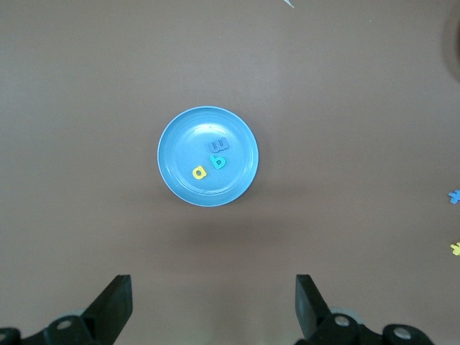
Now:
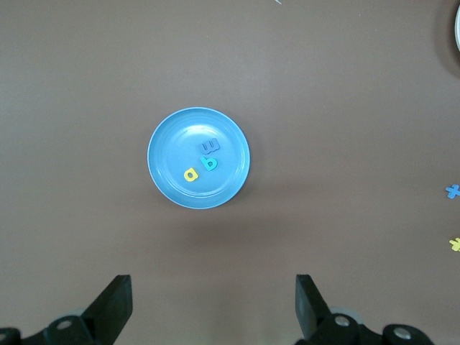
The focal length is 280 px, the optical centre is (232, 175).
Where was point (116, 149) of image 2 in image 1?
[126, 145]
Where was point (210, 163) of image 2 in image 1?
[218, 162]
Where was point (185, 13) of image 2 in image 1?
[199, 13]
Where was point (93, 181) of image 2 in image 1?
[102, 176]
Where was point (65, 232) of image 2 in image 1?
[72, 226]
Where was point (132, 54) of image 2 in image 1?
[145, 52]
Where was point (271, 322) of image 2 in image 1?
[273, 320]
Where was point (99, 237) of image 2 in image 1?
[106, 232]
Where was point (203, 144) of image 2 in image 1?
[212, 143]
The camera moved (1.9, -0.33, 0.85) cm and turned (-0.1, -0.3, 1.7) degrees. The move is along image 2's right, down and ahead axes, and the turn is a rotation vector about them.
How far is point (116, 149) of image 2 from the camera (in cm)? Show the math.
Match in image 1: (126, 145)
Lens distortion: small
Corrected for the turn = (126, 145) rotated by (0.1, 0.3, -1.7) degrees = (127, 148)
Parallax in x = 127 − 116 = 11 px
Pixels from centre = 127 − 232 = -105 px
Depth = (focal length × move right − pixels from centre × move ahead) ÷ parallax = (280 × 1.9 − (-105) × 0.85) ÷ 11 = (532 − (-89.25)) ÷ 11 = 621.25 ÷ 11 = 56.5 cm
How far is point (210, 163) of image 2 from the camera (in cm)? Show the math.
Match in image 1: (218, 162)
Lens distortion: small
Corrected for the turn = (218, 162) rotated by (0.1, 0.3, -1.7) degrees = (219, 162)
Parallax in x = 219 − 210 = 9 px, too small to triangulate
Depth ≈ 55.2 cm
